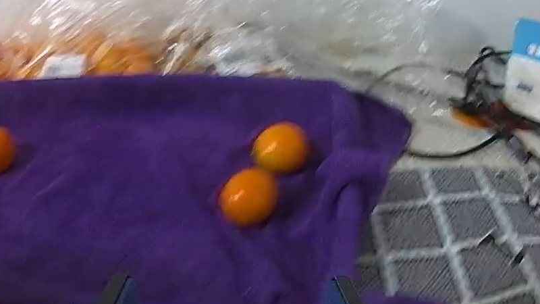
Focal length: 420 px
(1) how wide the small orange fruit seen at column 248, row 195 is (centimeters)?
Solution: 3.5
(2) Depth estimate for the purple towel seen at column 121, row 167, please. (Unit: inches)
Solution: 11.5
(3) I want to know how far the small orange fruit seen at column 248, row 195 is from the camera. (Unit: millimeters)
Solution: 231
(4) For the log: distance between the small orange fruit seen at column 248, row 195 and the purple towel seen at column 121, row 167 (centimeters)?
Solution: 11.0
